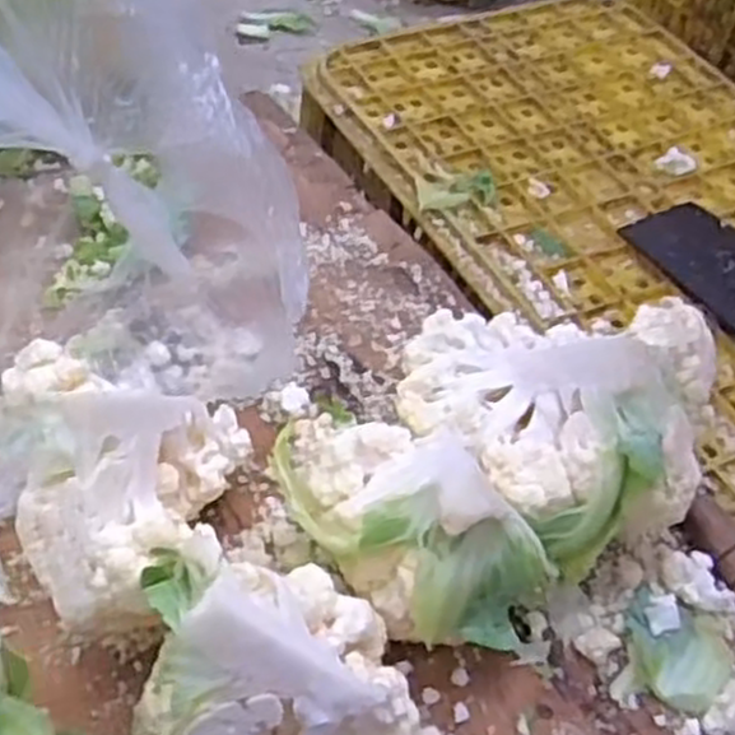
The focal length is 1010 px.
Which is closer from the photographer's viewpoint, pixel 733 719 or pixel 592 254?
pixel 733 719

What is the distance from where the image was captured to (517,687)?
0.484 metres

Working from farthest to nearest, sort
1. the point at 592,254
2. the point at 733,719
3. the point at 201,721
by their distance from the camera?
the point at 592,254
the point at 733,719
the point at 201,721

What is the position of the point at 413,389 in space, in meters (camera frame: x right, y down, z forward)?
(0.023, 0.011, 0.520)

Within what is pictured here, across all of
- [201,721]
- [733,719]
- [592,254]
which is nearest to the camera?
[201,721]

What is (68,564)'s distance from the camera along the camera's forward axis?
0.435m

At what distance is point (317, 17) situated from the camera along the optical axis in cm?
146.9

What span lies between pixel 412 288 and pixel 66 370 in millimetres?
259

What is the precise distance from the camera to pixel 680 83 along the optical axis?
2.871 ft

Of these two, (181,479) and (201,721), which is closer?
(201,721)

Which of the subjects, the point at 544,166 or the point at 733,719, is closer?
the point at 733,719

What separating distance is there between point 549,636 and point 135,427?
225 mm

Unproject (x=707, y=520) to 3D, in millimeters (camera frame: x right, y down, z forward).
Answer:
(179, 81, 545)

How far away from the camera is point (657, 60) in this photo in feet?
2.921

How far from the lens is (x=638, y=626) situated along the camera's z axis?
50.7 cm

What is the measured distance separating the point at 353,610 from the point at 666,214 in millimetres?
430

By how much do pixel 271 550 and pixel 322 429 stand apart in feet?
0.261

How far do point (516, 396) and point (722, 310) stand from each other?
0.222m

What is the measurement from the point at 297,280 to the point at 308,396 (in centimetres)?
9.5

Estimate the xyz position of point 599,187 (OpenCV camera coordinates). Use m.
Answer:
(0.172, -0.134, 0.758)

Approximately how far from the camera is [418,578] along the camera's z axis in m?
0.442

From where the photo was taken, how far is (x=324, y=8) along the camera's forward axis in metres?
1.481

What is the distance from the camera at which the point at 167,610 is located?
0.390 metres
